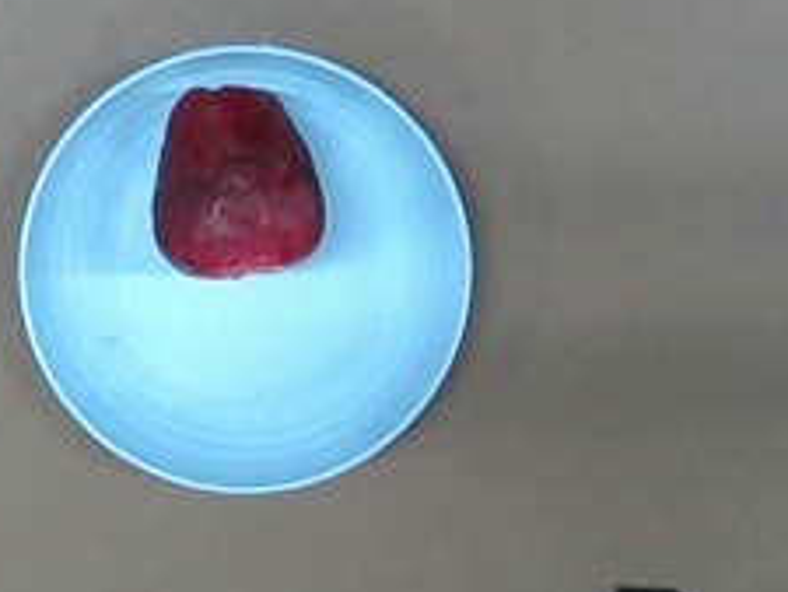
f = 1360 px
I'd like to know the width of the plate at column 264, row 383. (Unit: centimetres) Just the number.
19.9
